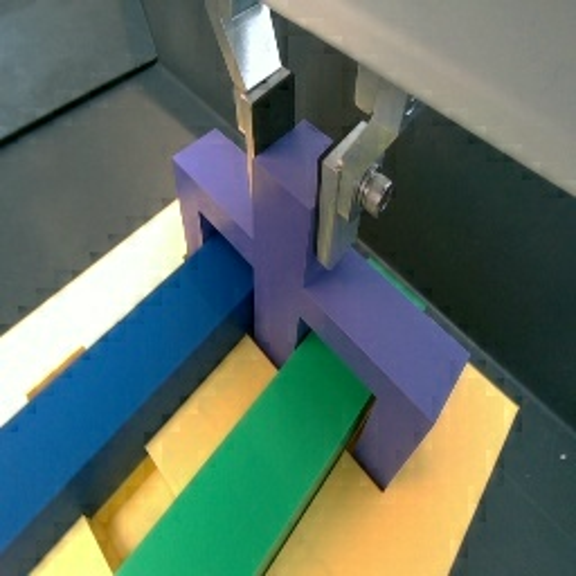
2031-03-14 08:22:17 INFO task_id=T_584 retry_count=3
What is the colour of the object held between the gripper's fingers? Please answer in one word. Purple
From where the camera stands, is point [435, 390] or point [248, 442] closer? point [435, 390]
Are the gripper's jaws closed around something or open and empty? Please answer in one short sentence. The jaws are closed around part of an object.
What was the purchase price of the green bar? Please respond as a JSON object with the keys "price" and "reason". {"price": null, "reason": "The price of the green bar cannot be determined from the photo."}
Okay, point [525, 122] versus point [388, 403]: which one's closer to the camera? point [525, 122]
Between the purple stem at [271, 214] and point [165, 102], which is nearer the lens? purple stem at [271, 214]
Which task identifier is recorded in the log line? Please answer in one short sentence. The recorded task identifier is T_584.
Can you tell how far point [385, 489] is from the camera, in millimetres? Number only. 170
